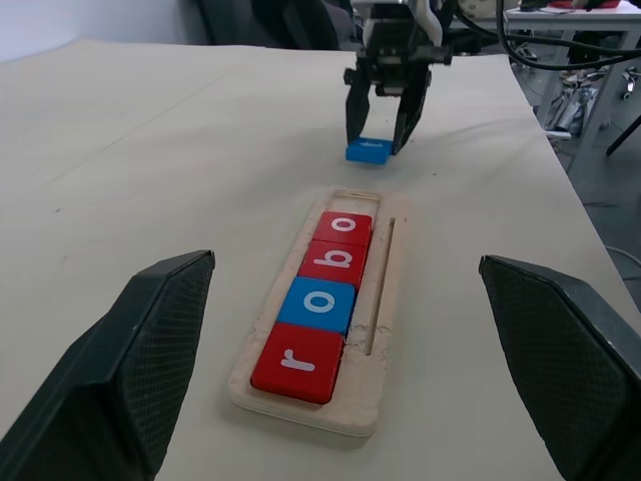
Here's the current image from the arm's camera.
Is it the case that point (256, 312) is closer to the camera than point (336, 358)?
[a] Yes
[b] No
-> b
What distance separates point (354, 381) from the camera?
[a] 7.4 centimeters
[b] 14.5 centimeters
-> b
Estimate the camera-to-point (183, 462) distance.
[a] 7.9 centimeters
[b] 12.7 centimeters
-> b
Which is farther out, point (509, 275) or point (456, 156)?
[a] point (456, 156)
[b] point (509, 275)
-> a
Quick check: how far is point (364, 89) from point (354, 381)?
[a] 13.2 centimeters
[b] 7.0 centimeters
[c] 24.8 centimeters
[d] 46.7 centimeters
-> c
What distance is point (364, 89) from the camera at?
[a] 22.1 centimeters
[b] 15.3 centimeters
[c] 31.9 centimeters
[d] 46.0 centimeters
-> c
